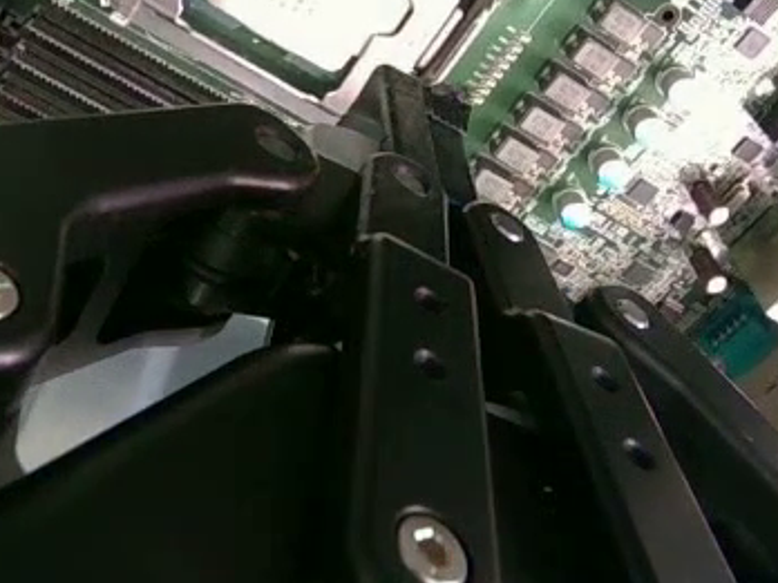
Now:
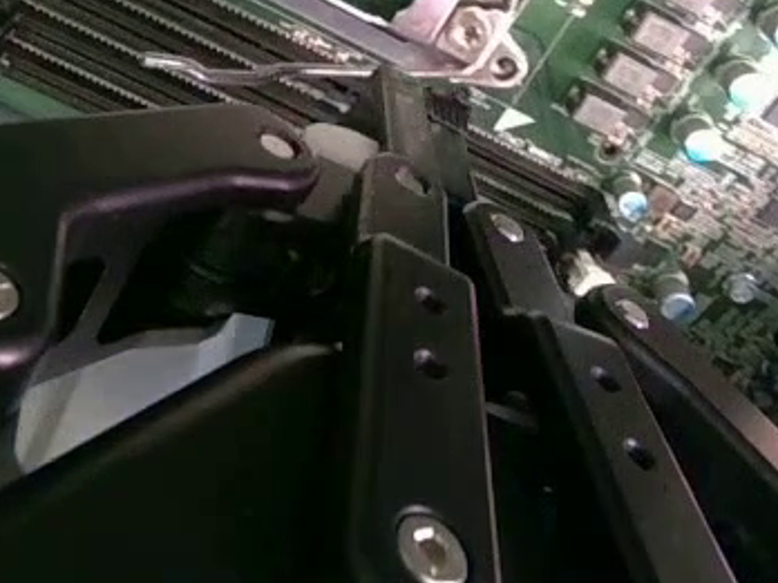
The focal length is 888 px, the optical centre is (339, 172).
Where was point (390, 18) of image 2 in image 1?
[321, 97]
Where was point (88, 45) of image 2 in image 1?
[65, 101]
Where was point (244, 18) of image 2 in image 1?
[200, 87]
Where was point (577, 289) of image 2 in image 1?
hidden
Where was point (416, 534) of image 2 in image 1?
on the gripper
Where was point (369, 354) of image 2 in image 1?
on the gripper
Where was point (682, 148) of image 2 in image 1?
[560, 216]
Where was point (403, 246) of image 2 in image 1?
on the gripper
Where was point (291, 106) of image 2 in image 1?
hidden
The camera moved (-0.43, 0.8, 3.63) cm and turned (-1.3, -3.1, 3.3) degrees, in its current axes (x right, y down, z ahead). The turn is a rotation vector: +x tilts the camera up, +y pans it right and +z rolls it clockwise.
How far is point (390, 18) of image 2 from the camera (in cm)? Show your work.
Same point in image 1: (321, 97)
Lens distortion: small
Without the rotation = (321, 97) rotated by (1.3, 3.1, -3.3) degrees = (364, 76)
Parallax in y = 76 - 18 = 58 px
Pixels from centre = 76 - 172 = -96 px
Depth = (focal length * move down - pixels from centre * move ahead) / parallax = (888 * 0.8 - (-96) * 3.63) / 58 = (710.4 - (-348.48)) / 58 = 1058.88 / 58 = 18.3 cm
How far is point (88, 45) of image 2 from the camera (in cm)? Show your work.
Same point in image 1: (65, 101)
Lens distortion: small
Without the rotation = (65, 101) rotated by (1.3, 3.1, -3.3) degrees = (112, 96)
Parallax in y = 96 - 45 = 51 px
Pixels from centre = 96 - 172 = -76 px
Depth = (focal length * move down - pixels from centre * move ahead) / parallax = (888 * 0.8 - (-76) * 3.63) / 51 = (710.4 - (-275.88)) / 51 = 986.28 / 51 = 19.3 cm
